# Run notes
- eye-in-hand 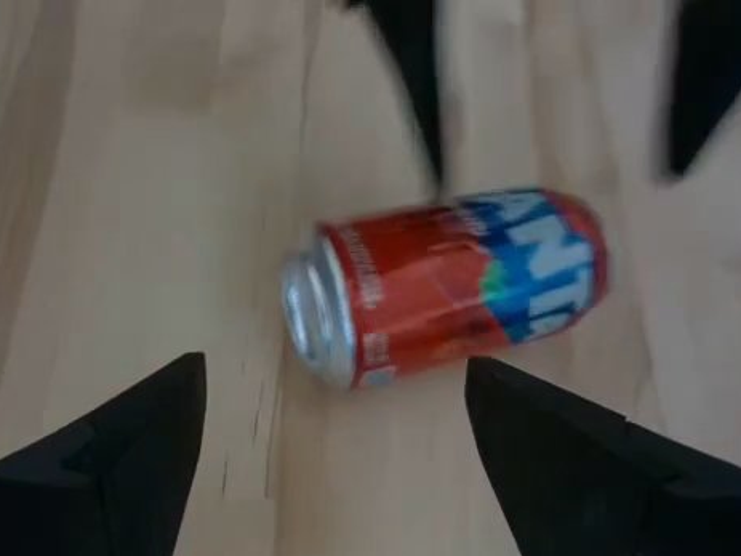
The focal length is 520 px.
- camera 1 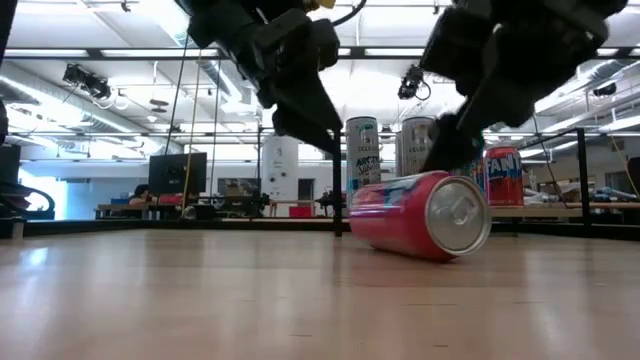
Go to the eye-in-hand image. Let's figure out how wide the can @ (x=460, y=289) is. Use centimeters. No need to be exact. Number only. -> 5
